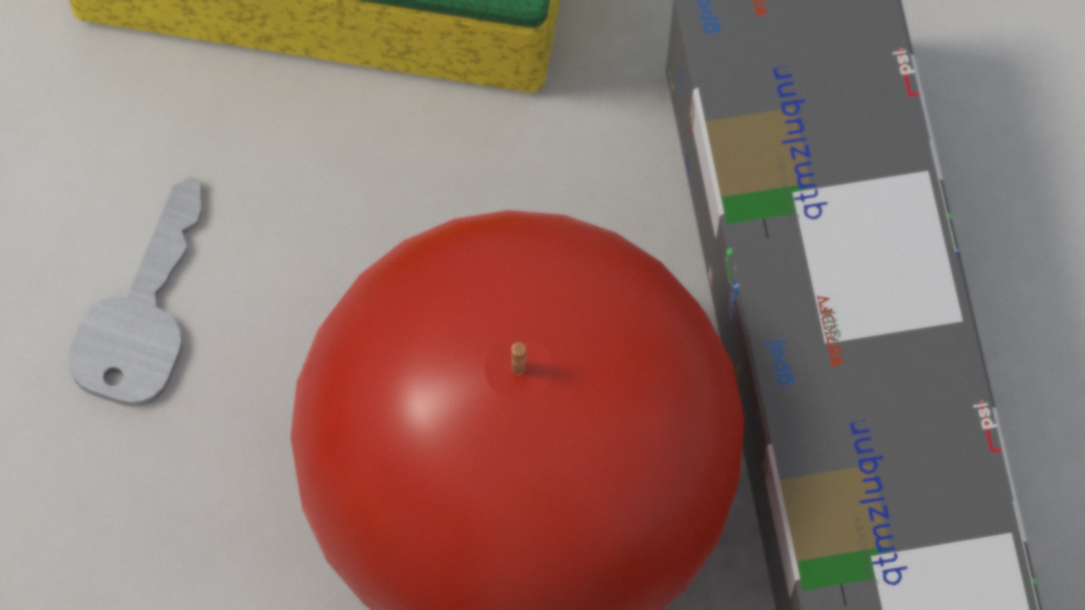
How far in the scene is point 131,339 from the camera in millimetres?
702

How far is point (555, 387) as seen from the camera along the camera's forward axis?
2.042 feet

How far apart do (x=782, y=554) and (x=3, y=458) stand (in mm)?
155

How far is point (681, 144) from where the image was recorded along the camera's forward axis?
71.8 cm

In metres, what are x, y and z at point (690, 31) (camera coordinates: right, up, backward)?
(0.029, 0.053, -0.688)

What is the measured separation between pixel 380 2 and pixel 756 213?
8.5 centimetres

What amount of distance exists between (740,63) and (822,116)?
19 millimetres

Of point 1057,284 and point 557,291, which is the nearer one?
point 557,291

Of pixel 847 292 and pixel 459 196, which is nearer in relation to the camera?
pixel 847 292

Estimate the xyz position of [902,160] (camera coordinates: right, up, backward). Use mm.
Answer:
(69, 28, -680)

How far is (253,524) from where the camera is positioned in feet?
2.274

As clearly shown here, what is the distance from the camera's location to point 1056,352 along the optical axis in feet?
2.320

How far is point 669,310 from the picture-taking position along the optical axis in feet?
2.098

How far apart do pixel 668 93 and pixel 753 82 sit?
0.043 metres

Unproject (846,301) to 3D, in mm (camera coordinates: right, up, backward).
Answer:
(57, 1, -670)

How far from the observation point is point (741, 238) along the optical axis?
67.4 centimetres

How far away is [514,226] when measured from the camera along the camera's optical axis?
2.116 ft

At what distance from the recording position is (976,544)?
2.144 feet

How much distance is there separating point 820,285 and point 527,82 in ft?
0.275

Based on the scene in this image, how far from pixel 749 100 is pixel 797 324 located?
0.046 m
